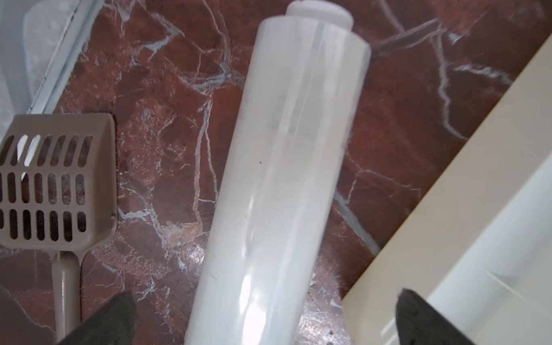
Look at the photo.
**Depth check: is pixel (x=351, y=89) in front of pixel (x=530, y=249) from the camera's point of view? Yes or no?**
Yes.

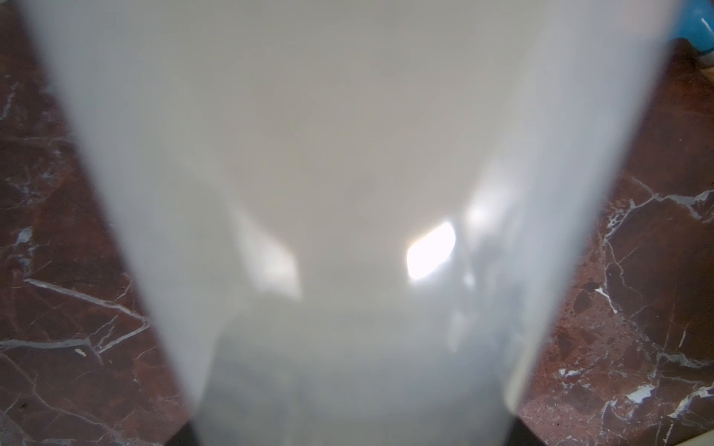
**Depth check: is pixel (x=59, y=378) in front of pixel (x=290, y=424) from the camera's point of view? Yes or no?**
No.

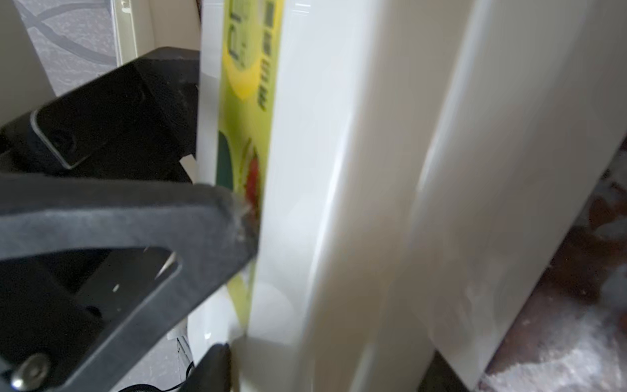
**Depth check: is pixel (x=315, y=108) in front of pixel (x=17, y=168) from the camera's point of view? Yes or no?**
Yes.

